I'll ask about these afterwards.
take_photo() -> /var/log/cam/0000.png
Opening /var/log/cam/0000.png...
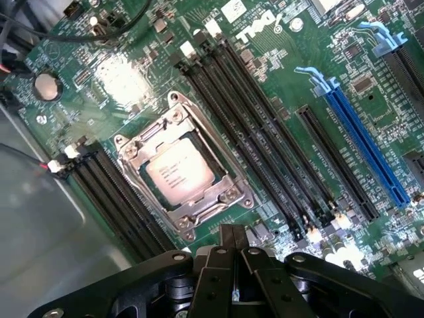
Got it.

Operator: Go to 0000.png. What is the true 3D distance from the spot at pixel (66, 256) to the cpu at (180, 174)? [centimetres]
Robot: ~10.2 centimetres
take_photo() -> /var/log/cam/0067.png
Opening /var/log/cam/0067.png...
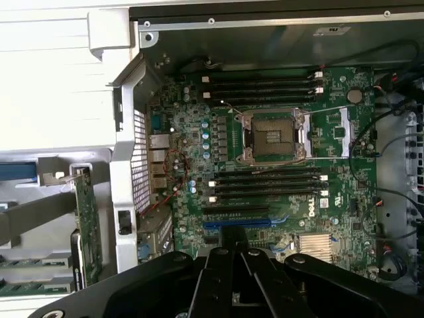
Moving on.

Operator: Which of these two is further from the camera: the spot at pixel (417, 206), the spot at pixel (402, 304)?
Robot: the spot at pixel (417, 206)
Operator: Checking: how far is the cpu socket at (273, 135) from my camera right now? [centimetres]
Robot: ~35.5 centimetres
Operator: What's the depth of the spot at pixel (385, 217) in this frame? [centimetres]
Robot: ~38.1 centimetres
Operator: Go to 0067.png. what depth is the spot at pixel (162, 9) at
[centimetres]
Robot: ~20.2 centimetres
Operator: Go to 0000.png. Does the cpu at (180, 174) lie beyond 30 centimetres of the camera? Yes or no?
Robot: no
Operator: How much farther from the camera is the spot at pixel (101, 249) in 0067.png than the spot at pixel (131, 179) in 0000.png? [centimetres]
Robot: 15.6 centimetres
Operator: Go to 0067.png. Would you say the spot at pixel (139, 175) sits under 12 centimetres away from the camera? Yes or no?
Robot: no
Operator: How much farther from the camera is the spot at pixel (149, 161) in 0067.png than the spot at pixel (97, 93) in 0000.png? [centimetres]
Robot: 12.5 centimetres
